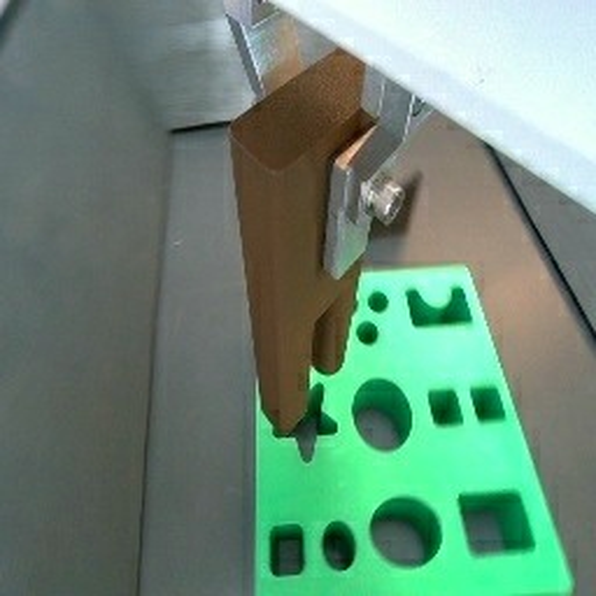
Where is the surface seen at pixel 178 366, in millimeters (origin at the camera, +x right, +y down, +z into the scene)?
(-125, 55, 404)

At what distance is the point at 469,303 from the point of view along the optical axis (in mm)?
373

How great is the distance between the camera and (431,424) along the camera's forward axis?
31.7cm

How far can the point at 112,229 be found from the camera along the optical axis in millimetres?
426

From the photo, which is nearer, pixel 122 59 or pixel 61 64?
pixel 61 64

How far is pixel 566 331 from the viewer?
0.413 m

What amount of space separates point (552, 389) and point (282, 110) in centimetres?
39.9

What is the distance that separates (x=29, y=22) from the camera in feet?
1.441

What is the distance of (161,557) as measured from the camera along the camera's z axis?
32.0 cm

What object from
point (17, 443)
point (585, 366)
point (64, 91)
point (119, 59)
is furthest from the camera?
point (119, 59)

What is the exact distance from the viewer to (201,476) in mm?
351

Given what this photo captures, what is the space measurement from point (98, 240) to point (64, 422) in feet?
0.529

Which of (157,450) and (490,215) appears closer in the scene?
(157,450)

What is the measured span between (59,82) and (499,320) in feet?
1.867

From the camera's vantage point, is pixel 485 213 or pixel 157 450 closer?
pixel 157 450

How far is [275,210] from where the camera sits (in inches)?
4.99

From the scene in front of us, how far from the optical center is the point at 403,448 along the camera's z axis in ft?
1.012

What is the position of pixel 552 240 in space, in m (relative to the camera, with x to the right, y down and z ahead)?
(0.334, -0.057, 0.460)

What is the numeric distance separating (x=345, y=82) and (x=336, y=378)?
0.237 meters

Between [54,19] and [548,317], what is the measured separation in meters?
0.677

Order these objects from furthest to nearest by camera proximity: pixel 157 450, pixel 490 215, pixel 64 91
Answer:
pixel 490 215
pixel 64 91
pixel 157 450

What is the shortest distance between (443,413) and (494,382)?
0.050 meters

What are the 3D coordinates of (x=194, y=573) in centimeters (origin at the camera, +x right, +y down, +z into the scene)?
(-8.4, 17.8, 31.4)
